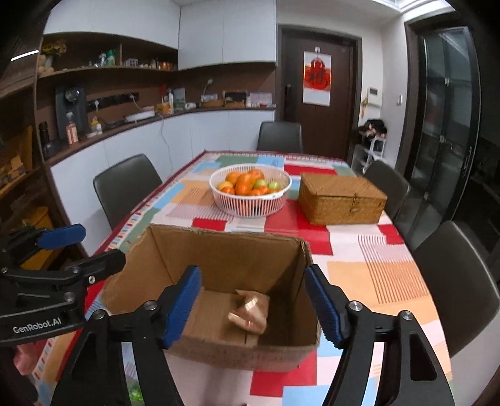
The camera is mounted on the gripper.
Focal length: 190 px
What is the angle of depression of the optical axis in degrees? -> 30°.
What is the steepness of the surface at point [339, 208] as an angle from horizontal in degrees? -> 89°.
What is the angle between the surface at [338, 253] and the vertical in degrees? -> 90°.
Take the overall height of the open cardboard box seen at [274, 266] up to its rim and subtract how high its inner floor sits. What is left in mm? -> 145 mm.
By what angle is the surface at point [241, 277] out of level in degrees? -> 89°.
